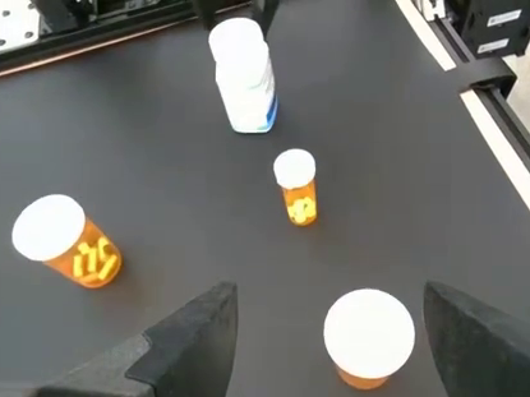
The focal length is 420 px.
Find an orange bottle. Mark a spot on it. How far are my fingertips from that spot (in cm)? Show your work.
Where the fingertips would meet: pixel (329, 306), depth ≈ 11.0 cm
Orange bottle: pixel (368, 338), depth ≈ 20.8 cm
Ahead = object depth - fingertip depth = 20.8 - 11.0 = 9.8 cm
Right of the fingertips ≈ 2.9 cm
Down from the fingertips ≈ 3.4 cm
Distance = √(ahead² + right² + down²) = √(9.8² + 2.9² + 3.4²) = 10.8 cm
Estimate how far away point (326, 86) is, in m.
0.381
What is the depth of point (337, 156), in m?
0.344
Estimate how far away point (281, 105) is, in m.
0.377
